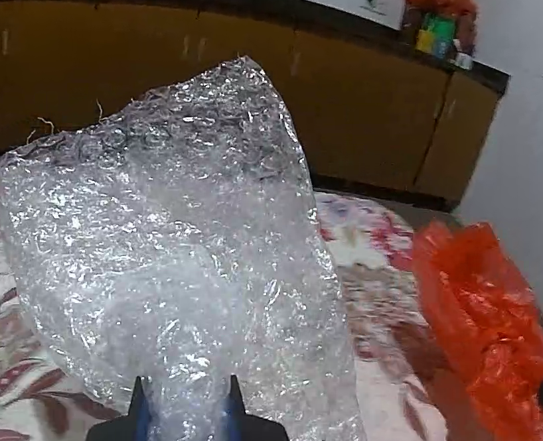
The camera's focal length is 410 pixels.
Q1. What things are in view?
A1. Bubble wrap, red plastic bags, a floral cloth, brown cabinets with small items on top, and dark gripper fingers are in view.

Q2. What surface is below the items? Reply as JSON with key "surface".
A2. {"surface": "floral-patterned cloth"}

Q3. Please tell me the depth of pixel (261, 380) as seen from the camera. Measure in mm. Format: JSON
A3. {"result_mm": 122}

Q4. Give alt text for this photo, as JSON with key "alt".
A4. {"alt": "A gripper at a sheet of clear bubble wrap above a floral cloth, with a red plastic bag to the right"}

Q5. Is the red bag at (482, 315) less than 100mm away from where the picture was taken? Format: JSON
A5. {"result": false}

